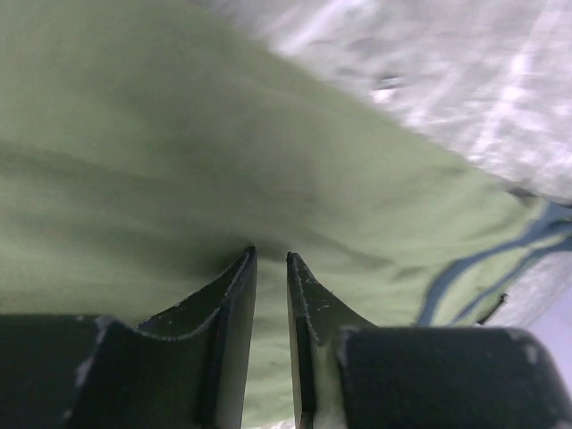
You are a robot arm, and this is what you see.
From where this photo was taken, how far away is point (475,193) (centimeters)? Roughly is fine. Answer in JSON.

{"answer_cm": 23}

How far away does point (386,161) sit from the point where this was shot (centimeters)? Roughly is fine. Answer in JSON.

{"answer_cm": 17}

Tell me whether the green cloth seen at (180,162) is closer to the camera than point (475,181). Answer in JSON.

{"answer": true}

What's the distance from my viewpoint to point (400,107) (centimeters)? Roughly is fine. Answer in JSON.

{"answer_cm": 16}

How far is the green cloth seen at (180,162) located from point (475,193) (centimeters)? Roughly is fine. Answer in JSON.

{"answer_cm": 19}

